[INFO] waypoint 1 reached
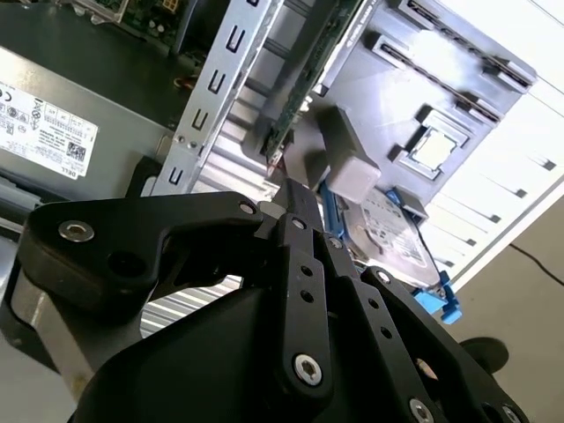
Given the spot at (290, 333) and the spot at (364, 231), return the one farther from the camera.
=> The spot at (364, 231)
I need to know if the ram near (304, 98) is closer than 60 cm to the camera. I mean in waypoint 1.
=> Yes
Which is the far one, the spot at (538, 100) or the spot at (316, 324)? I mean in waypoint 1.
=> The spot at (538, 100)
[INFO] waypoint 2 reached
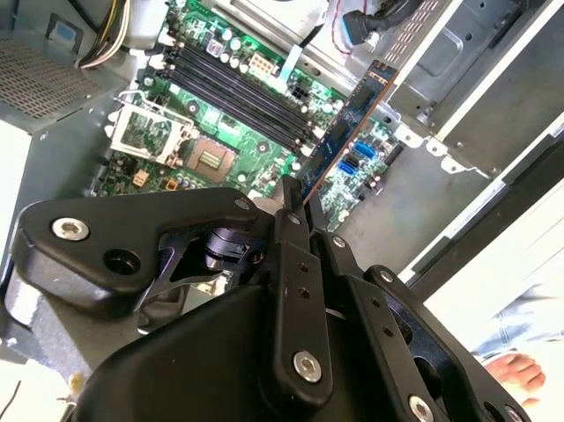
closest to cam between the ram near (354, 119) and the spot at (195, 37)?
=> The ram near (354, 119)
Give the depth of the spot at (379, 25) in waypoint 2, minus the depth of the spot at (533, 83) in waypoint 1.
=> -7.0 cm
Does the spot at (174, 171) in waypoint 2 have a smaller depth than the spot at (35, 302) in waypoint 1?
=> No
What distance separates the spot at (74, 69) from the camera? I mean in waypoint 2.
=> Around 28.3 cm
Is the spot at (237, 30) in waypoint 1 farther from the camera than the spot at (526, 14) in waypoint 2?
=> No
